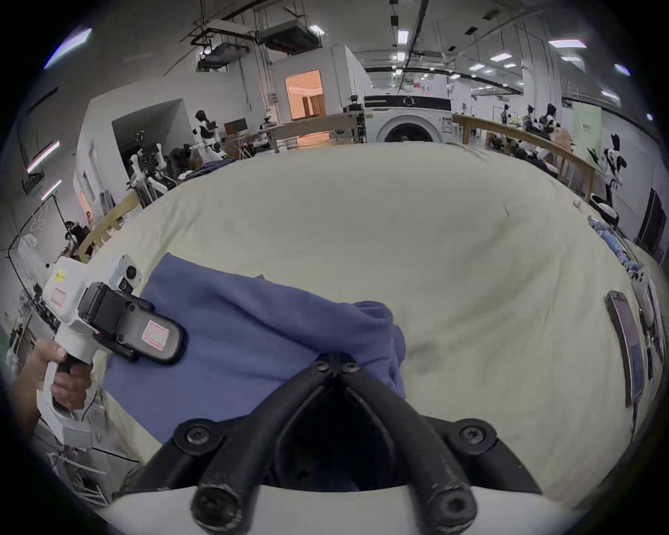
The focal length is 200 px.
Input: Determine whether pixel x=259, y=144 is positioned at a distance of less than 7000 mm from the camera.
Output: yes
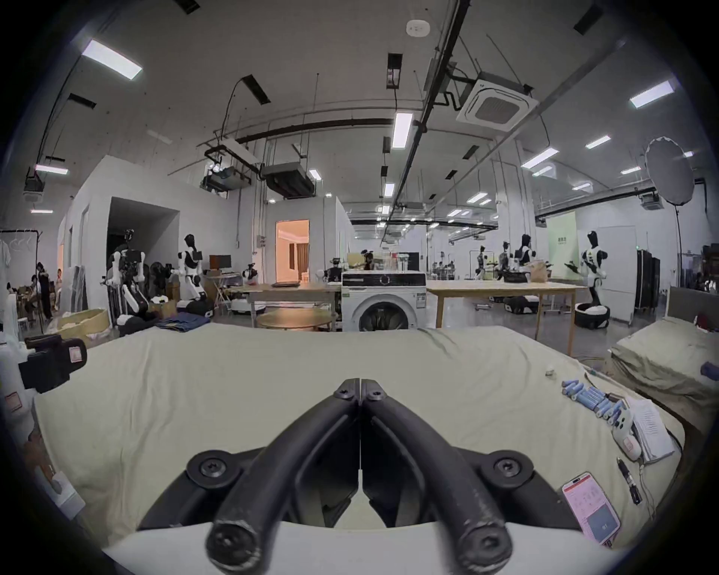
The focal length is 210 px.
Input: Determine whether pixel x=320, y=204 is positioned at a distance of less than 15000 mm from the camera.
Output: yes
